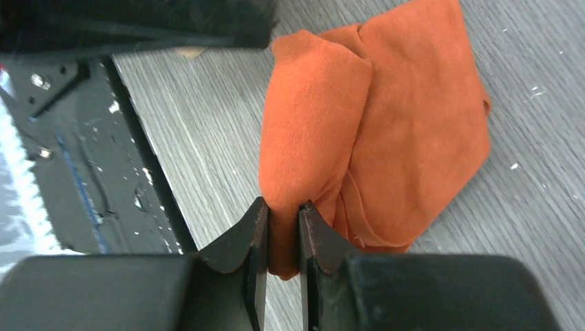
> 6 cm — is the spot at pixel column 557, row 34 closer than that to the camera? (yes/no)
No.
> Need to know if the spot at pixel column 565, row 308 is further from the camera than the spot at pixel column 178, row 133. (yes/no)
No.
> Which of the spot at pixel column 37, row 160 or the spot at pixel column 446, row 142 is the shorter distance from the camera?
The spot at pixel column 446, row 142.
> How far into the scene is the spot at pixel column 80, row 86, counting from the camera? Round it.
22 cm.
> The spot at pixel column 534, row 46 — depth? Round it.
13 cm.
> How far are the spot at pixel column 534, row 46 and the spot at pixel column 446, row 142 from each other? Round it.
6 cm.
